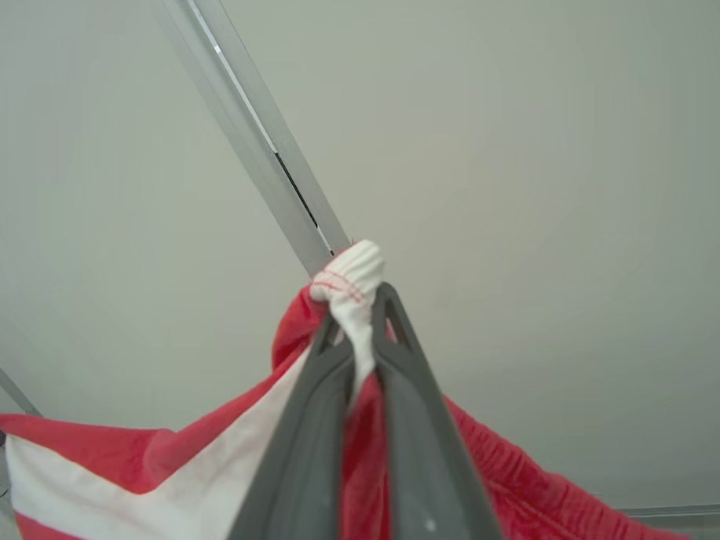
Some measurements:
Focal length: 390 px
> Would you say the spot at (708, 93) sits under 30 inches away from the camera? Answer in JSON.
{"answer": true}
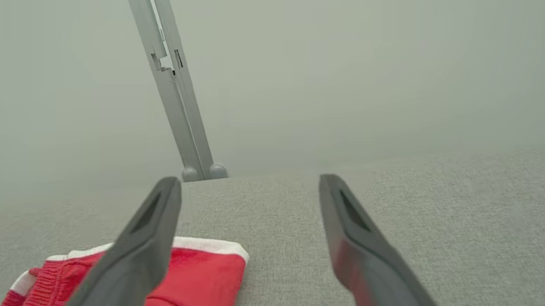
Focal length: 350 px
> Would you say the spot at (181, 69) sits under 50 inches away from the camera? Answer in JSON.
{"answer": true}
